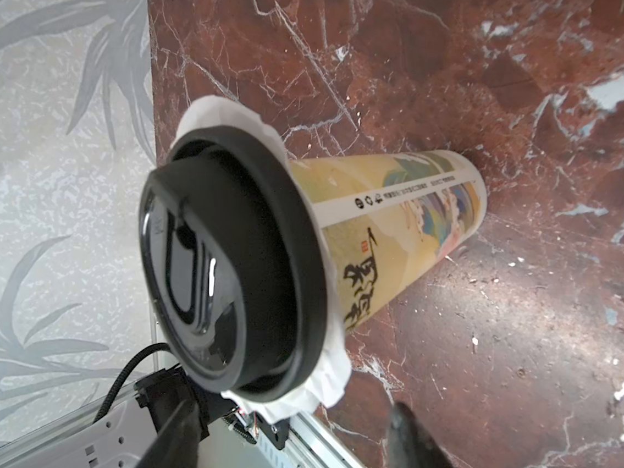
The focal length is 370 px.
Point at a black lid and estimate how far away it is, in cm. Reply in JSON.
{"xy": [230, 247], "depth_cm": 9.6}
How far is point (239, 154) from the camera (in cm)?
10.5
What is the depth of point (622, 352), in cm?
19.3
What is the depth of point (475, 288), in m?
0.244
